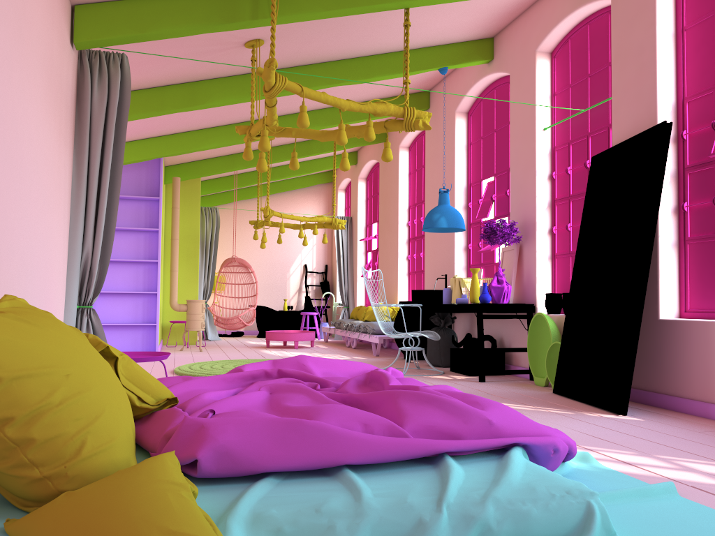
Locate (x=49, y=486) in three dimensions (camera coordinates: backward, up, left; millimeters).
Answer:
(-1679, -572, 834)

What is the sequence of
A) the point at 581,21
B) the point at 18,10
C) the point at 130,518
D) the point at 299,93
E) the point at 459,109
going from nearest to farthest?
the point at 130,518 → the point at 18,10 → the point at 299,93 → the point at 581,21 → the point at 459,109

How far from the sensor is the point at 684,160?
5.01 meters

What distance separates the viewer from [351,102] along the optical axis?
16.6ft

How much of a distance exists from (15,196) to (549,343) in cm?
499

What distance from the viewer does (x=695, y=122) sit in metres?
4.91

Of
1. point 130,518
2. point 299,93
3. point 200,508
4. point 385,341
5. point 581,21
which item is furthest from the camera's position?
point 385,341

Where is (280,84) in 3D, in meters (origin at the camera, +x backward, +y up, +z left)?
(-4.63, 1.43, 0.58)

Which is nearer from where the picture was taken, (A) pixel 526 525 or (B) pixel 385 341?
(A) pixel 526 525

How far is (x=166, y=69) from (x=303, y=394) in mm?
4613

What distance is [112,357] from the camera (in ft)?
7.99

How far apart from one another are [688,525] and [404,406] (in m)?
1.12

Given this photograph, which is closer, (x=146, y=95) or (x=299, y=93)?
(x=299, y=93)

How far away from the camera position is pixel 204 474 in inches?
76.3

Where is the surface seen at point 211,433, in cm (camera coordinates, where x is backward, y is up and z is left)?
(-196, -50, 46)

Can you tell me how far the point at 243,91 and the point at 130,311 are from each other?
163 inches

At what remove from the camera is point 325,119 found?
30.0ft

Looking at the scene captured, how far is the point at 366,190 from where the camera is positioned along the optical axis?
13505mm

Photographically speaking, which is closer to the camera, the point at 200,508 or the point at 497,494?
the point at 200,508

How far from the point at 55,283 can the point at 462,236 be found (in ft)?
19.0

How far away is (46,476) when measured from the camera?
65.8 inches

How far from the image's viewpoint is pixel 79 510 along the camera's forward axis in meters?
1.49

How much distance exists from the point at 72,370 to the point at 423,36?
620cm
